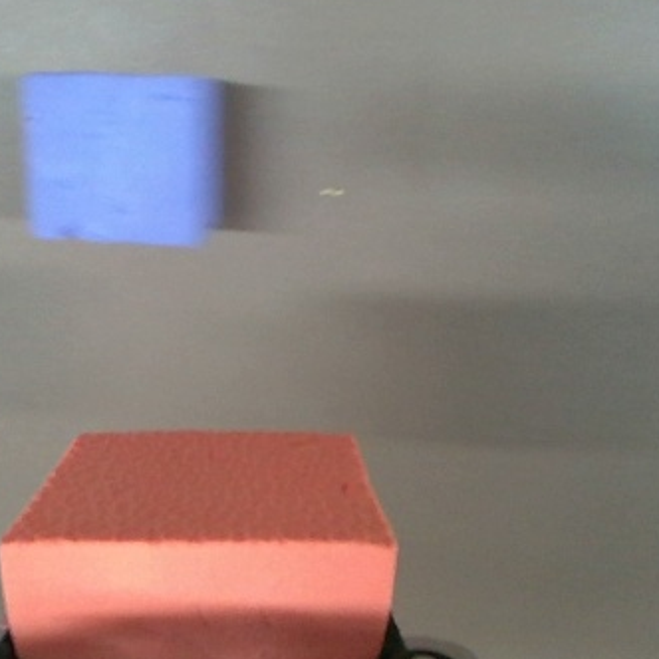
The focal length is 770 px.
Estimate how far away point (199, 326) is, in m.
0.347
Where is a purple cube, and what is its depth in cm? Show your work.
Location: (118, 157)
Edge pixels: (123, 74), (123, 243)
Size in pixels = 243 − 74 = 169 px
True size ≈ 5.8 cm
Depth = focal length × true size ÷ size in pixels = 770 × 5.8 ÷ 169 = 26.4 cm
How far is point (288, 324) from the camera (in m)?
0.344
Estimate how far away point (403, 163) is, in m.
0.318
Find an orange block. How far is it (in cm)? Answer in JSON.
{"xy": [197, 570], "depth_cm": 11.7}
